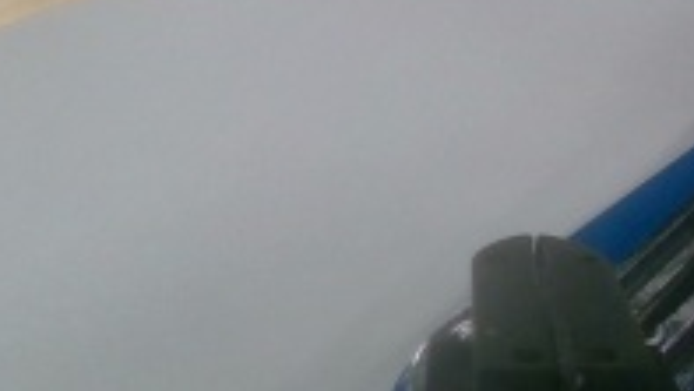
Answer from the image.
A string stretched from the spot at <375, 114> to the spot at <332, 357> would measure 77 millimetres.
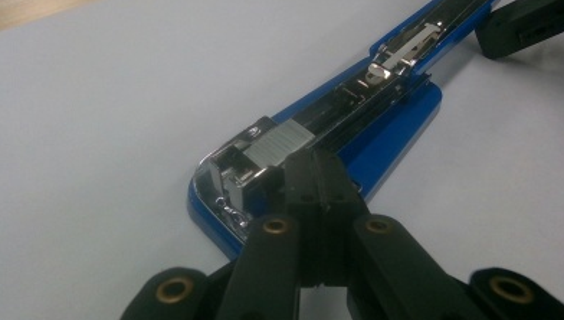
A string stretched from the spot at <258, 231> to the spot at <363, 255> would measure 23 millimetres.
